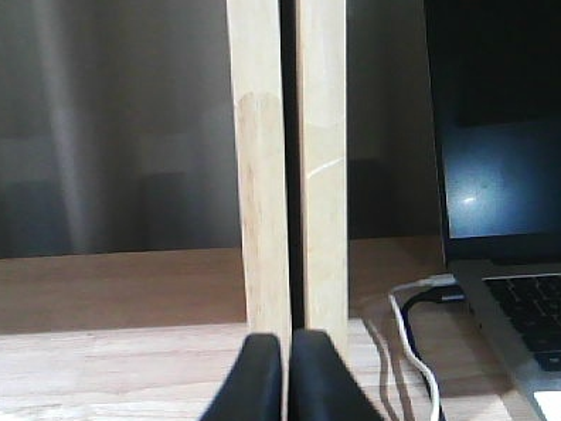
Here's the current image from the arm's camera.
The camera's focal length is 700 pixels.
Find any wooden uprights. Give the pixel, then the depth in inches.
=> <259, 108>, 10 inches
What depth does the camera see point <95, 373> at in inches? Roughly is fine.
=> 17
